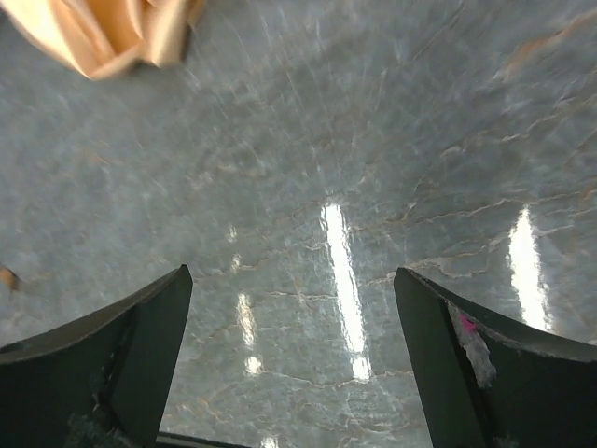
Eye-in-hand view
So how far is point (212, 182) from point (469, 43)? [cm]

21.6

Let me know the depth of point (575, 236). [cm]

20.6

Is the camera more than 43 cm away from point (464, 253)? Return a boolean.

false

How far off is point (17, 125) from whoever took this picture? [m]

0.441

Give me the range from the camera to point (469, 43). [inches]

8.6

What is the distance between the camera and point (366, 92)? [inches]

9.8

